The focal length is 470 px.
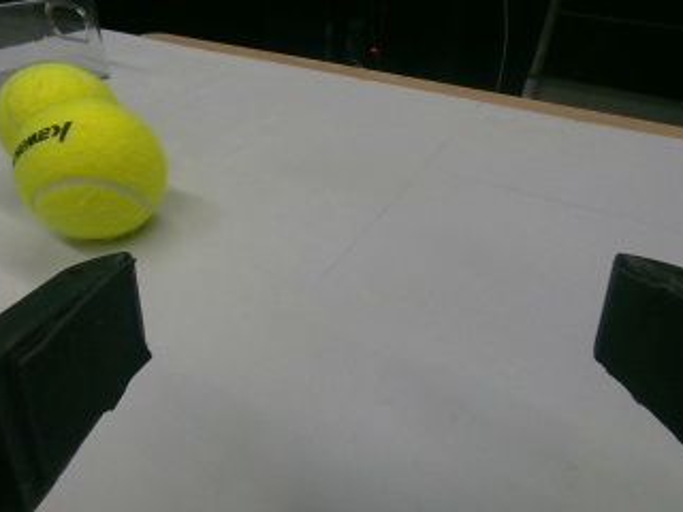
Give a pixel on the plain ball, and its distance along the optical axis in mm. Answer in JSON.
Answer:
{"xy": [39, 94], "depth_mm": 231}

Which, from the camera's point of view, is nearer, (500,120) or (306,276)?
(306,276)

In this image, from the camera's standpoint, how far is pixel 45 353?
0.061m

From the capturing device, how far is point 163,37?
22.96 inches

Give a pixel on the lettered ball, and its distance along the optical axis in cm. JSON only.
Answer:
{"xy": [88, 167], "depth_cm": 19.1}

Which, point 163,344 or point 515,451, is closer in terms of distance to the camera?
point 515,451

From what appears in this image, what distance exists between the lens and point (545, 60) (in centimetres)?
149.9

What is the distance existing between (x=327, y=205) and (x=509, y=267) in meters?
0.102

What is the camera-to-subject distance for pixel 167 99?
0.392m

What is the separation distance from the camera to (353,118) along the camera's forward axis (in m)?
0.371

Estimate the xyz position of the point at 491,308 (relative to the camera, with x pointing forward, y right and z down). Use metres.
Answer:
(0.202, 0.065, 0.023)

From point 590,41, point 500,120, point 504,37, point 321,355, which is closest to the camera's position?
point 321,355

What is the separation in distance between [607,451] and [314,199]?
7.17 inches

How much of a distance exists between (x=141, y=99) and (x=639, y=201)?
380 mm

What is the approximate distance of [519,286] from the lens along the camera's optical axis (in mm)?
214

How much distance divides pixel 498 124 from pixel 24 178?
32.1 centimetres

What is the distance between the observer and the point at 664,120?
1.420m

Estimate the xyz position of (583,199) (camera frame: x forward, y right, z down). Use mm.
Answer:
(281, 145, -34)

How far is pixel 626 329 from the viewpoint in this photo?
3.33 inches
